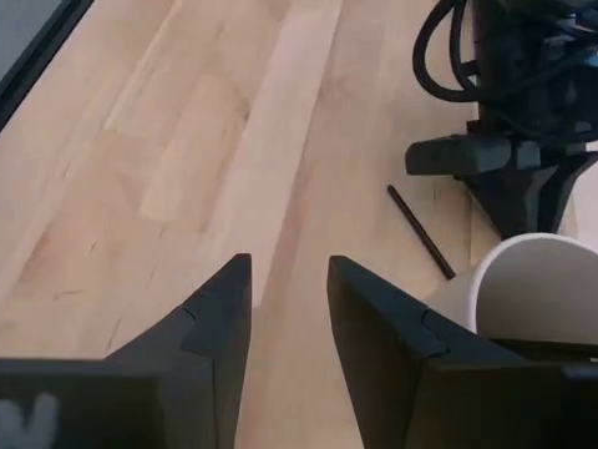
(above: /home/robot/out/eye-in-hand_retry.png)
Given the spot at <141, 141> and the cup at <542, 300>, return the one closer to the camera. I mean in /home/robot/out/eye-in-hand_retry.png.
cup at <542, 300>

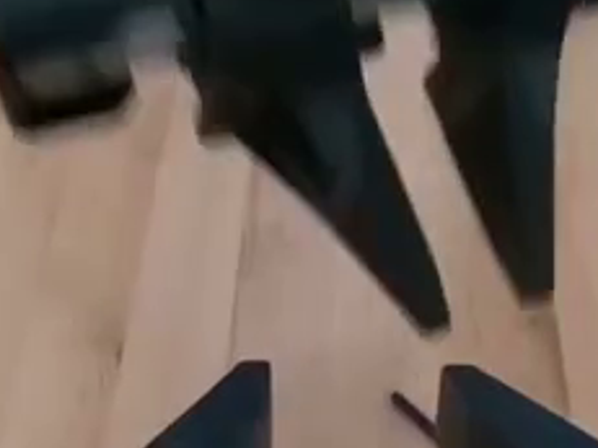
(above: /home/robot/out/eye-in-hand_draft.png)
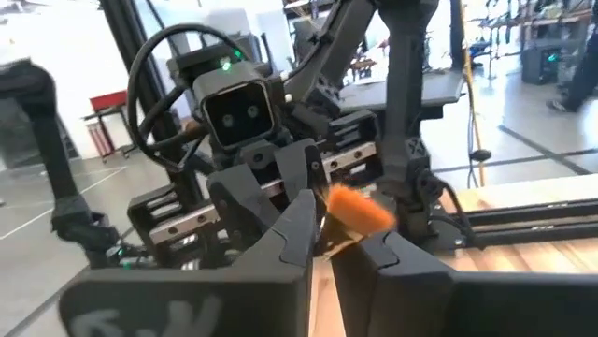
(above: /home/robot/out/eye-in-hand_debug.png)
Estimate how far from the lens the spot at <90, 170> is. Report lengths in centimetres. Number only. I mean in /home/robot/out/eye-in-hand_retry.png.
24.8

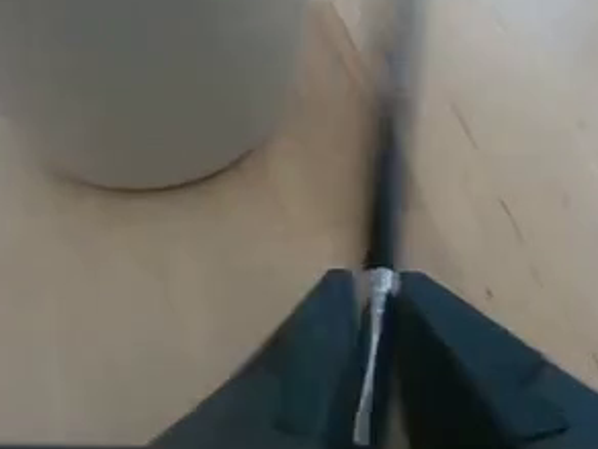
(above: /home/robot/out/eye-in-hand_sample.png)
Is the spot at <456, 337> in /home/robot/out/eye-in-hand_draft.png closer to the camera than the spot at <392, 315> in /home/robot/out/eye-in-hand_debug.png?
no

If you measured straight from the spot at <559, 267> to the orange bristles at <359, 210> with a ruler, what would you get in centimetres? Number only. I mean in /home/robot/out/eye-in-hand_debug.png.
48.6

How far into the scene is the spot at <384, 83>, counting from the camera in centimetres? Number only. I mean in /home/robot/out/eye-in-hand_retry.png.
35.5

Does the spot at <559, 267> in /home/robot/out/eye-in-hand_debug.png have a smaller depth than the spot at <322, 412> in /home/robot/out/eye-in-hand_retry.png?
no

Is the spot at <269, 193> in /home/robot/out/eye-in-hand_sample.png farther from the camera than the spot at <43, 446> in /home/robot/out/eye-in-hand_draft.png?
no

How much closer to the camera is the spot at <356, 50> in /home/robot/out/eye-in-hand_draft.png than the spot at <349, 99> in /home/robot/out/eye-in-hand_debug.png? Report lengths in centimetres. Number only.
81.6

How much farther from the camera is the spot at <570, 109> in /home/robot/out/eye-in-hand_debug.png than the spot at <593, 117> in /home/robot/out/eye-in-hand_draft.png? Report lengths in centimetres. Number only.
282.9

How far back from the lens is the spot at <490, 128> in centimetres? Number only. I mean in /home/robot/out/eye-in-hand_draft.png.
20.1

